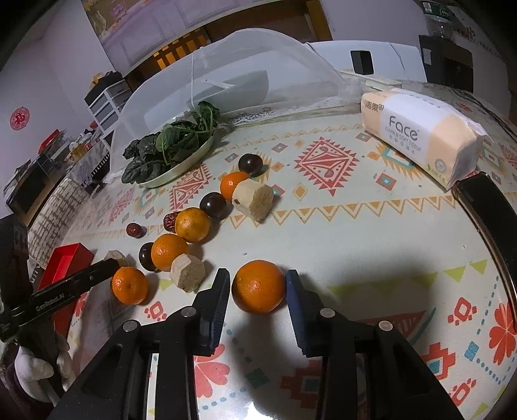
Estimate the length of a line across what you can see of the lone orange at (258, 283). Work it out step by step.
True size ≈ 3.2 cm
Edge pixels: (256, 313), (261, 259)
Size in the image = √((261 − 256)² + (313 − 259)²) = 54 px
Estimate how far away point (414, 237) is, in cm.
11.4
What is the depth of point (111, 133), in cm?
116.5
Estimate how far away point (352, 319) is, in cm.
10.1
